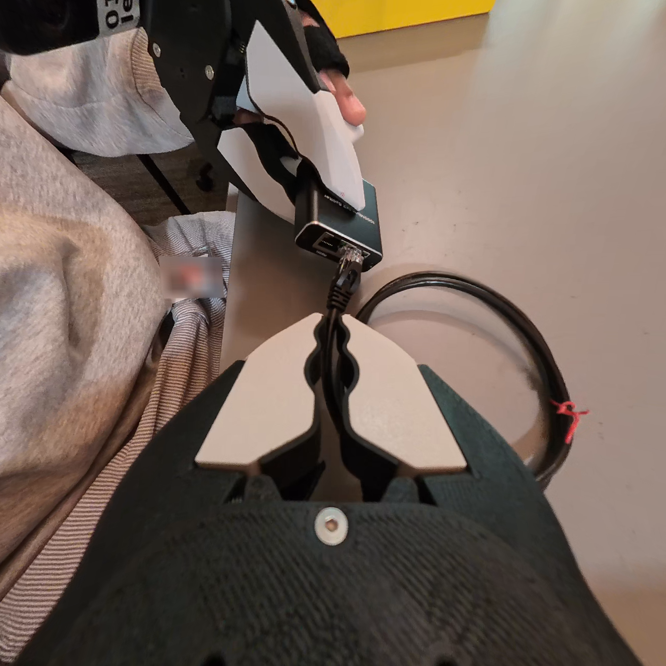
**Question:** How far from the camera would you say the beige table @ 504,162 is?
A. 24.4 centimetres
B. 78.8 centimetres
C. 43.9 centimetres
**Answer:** A. 24.4 centimetres

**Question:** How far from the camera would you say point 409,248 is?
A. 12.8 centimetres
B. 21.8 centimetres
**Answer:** B. 21.8 centimetres

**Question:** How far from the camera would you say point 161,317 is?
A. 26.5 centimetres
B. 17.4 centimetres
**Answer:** A. 26.5 centimetres

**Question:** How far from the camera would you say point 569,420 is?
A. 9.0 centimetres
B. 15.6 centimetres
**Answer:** B. 15.6 centimetres

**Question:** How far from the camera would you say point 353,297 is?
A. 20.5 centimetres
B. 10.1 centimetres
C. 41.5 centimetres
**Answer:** A. 20.5 centimetres

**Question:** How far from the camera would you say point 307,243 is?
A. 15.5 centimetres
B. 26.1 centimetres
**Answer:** A. 15.5 centimetres

